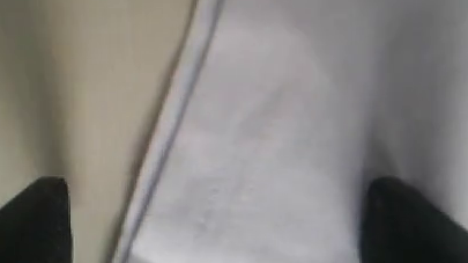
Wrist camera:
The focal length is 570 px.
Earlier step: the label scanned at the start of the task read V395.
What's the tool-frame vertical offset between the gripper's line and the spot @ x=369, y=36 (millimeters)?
33 millimeters up.
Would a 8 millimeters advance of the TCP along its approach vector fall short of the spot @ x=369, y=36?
yes
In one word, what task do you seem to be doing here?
Folding
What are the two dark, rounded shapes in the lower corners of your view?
Your gripper's fingertips
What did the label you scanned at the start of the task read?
The label read V395.
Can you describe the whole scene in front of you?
The view is a blurry close-up of pale, soft-looking material with a raised edge running diagonally, next to a plain beige surface. Two dark gripper fingertips show at the lower left and lower right. Nothing else stands out clearly.
